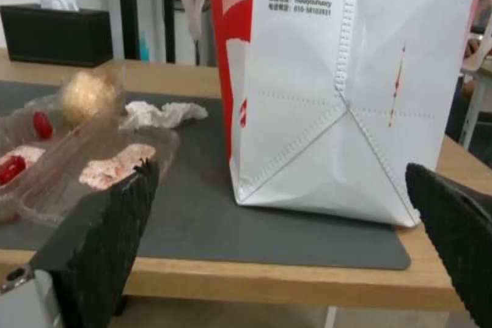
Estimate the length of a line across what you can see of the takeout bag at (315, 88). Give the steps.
Actual size ≈ 22.7 cm
Edges: (222, 88), (454, 88)
Size in the image = 454 − 222 = 232 px
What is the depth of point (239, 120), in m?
0.306
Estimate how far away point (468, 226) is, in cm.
8.7
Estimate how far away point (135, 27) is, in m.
0.991
